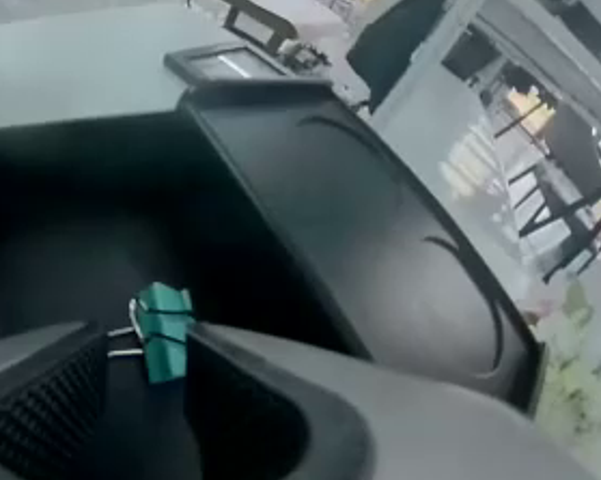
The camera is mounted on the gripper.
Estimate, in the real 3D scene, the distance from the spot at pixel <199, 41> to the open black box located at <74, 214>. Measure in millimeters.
309mm
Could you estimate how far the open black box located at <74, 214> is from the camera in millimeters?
158mm
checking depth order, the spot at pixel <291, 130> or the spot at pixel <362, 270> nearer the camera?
the spot at pixel <362, 270>
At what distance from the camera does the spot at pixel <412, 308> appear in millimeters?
170mm
